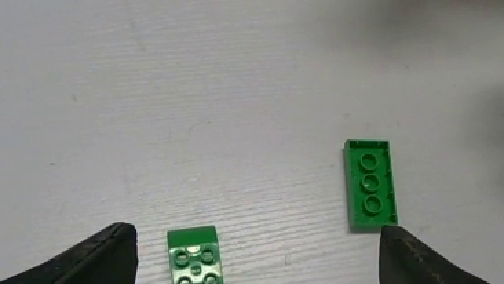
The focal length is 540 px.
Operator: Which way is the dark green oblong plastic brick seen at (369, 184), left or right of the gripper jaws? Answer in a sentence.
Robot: The dark green oblong plastic brick seen at (369, 184) is positioned to the gripper's right.
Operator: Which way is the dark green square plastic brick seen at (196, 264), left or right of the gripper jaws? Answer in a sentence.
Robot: The dark green square plastic brick seen at (196, 264) is positioned to the gripper's left.
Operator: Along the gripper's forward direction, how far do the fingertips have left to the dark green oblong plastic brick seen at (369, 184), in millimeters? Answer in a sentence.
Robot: The gripper's remaining advance to be level with the dark green oblong plastic brick seen at (369, 184) is 160mm.
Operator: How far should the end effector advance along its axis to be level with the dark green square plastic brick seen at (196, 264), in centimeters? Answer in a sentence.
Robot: Moving straight along its axis, the tool tip reaches the level of the dark green square plastic brick seen at (196, 264) after 9.2cm.
